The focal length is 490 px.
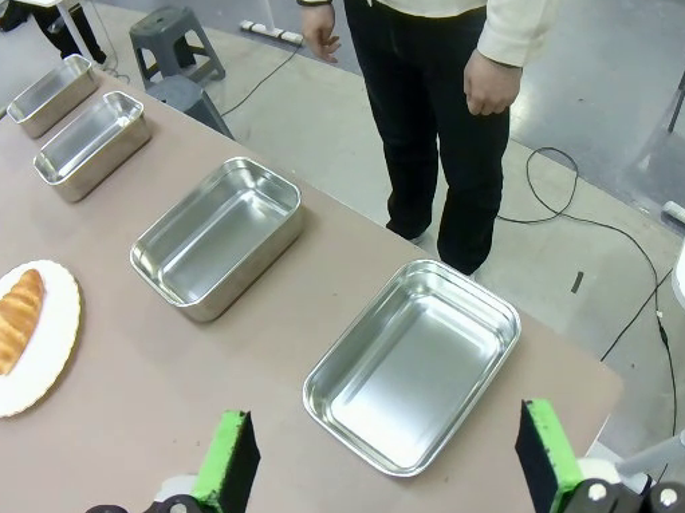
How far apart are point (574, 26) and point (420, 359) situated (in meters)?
2.532

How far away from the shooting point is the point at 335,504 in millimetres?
391

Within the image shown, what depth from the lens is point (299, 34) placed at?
2.407 m

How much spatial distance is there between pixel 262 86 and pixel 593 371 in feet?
7.141

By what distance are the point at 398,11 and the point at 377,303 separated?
0.570 m

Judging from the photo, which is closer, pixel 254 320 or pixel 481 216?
pixel 254 320

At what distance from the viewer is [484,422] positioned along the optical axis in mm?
414

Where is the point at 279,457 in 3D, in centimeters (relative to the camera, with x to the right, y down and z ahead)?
(-6.0, 18.6, 42.2)

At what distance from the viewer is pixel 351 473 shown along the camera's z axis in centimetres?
40.5

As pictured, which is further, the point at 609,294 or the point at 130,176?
the point at 609,294

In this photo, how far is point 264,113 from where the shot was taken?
2.147m

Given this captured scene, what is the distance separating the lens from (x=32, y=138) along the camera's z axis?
0.789m

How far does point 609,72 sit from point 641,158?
595 millimetres

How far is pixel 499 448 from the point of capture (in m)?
0.398

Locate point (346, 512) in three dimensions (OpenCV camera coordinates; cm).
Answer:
(0.2, 22.5, 38.5)

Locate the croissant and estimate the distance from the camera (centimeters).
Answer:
[16,319], 51.2 centimeters

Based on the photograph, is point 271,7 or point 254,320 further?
point 271,7

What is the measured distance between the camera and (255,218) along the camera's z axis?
1.901 feet
